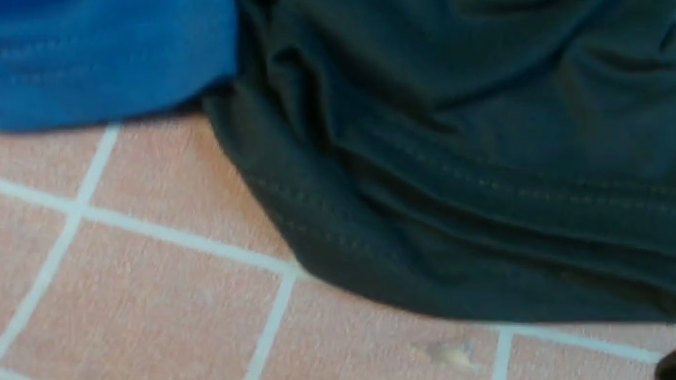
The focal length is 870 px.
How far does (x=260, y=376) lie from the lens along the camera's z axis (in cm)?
18.3

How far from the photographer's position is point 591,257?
17.6 cm

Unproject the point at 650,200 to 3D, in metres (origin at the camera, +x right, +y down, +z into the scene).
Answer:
(0.066, 0.002, 0.180)

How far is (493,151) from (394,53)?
30 millimetres

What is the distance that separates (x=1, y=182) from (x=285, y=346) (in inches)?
2.87

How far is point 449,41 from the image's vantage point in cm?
18.8

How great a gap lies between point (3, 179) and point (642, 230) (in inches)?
5.46

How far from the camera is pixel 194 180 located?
19.9 cm

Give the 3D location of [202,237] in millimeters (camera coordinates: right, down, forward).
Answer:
(-29, 11, 194)

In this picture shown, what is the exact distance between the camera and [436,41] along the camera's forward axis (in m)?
0.188

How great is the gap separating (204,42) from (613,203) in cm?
9.2

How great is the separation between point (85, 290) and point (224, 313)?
3.0cm

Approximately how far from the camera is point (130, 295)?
0.619ft

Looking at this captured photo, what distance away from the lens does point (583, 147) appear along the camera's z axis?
187 mm

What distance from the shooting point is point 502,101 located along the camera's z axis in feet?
0.623

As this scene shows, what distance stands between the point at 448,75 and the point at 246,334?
0.229 ft

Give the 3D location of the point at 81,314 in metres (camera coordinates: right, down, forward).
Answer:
(-0.054, 0.026, 0.187)

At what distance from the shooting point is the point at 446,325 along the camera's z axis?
18.6cm
